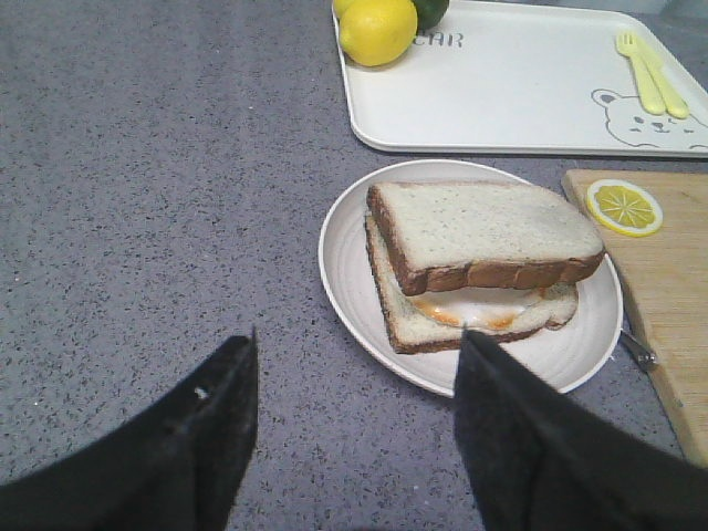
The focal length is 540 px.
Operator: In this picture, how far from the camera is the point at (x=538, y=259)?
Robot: 31.9 cm.
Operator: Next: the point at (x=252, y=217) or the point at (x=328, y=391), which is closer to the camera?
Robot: The point at (x=328, y=391).
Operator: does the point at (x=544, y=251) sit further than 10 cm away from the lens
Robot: Yep.
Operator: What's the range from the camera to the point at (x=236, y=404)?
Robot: 9.7 cm.
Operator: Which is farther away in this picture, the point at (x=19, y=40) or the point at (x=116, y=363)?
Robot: The point at (x=19, y=40).
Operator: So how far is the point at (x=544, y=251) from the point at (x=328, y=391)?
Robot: 15.2 cm.
